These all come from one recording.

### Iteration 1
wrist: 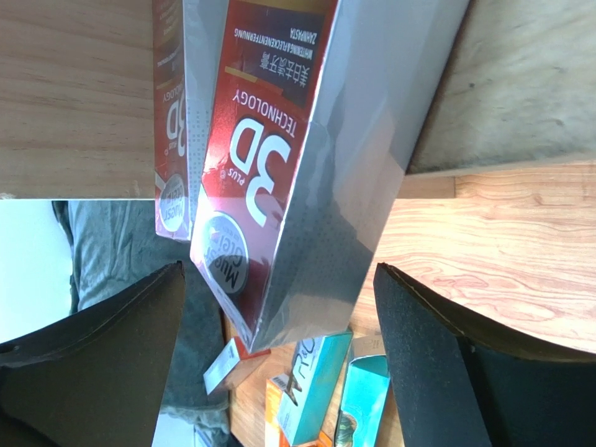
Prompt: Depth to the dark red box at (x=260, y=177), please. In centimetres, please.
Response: 11.6


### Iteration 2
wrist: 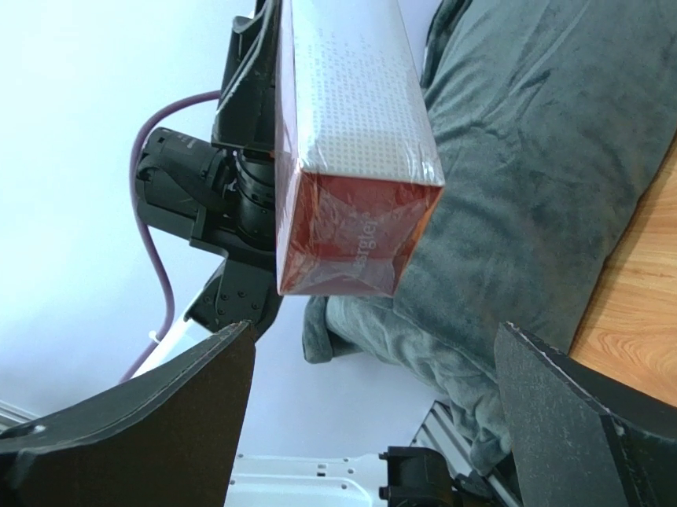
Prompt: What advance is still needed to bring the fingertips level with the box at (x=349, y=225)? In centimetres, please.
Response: 1.8

